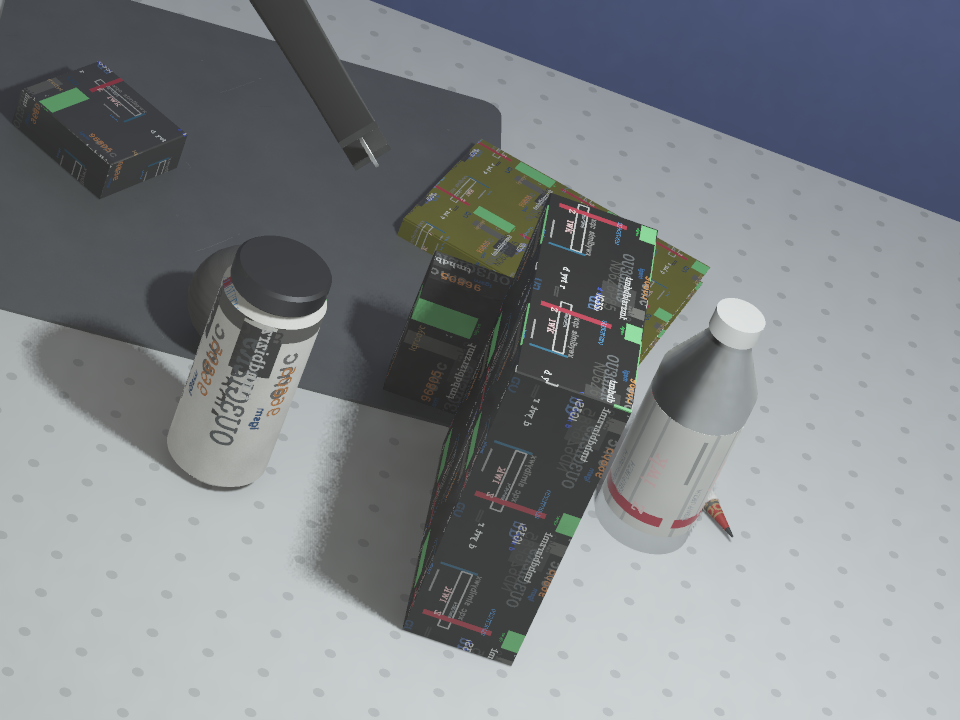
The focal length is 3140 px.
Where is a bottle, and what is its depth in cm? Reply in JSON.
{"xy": [683, 433], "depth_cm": 183.0}
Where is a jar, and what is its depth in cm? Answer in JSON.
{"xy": [249, 361], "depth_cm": 174.5}
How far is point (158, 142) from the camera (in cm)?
198.7
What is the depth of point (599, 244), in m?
1.759
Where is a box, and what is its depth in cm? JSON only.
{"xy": [533, 429], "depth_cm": 167.2}
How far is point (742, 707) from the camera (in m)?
1.814
